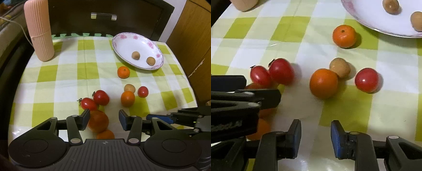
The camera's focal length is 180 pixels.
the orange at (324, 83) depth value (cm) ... 20
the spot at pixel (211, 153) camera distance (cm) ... 7
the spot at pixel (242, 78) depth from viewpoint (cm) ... 19
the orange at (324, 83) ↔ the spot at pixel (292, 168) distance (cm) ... 10
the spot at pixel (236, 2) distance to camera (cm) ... 31
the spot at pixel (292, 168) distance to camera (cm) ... 19
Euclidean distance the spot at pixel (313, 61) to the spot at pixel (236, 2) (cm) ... 22
